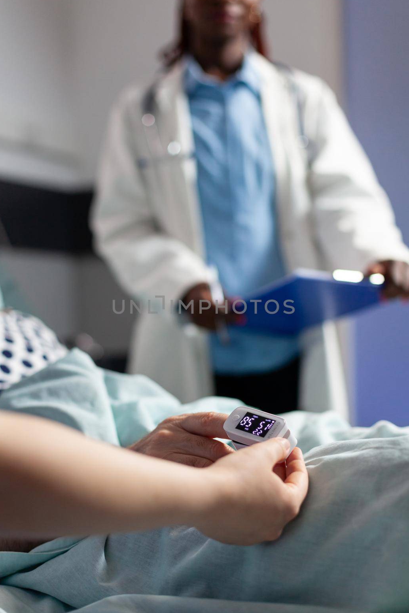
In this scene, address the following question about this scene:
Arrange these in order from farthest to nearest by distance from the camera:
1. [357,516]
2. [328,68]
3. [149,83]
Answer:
[328,68] → [149,83] → [357,516]

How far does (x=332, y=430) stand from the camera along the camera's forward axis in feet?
1.99

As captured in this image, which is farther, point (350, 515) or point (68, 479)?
point (350, 515)

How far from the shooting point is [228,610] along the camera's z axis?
36 centimetres

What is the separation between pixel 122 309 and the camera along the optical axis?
5.90 ft

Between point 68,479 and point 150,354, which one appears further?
point 150,354

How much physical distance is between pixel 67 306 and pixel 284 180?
117 cm

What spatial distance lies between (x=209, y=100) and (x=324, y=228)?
359 mm

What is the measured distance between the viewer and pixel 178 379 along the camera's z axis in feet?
3.95

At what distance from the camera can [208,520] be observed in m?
0.33

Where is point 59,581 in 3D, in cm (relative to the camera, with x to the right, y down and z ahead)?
(-11, 21, 45)

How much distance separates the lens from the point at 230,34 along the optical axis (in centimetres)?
120

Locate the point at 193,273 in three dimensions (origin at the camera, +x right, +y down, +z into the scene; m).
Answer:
(-0.02, -0.06, 1.07)

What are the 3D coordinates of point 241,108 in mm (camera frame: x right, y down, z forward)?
(77, -407, 1234)

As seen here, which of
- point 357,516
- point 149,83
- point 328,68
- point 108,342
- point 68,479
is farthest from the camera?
point 108,342

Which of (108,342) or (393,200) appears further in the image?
(108,342)

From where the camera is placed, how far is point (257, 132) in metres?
1.24

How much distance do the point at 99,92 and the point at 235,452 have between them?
78.0 inches

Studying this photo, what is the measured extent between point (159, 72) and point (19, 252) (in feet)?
2.55

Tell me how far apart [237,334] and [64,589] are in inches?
29.1

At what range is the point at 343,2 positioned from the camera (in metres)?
1.60

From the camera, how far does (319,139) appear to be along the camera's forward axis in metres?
1.25

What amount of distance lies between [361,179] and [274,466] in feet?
2.94
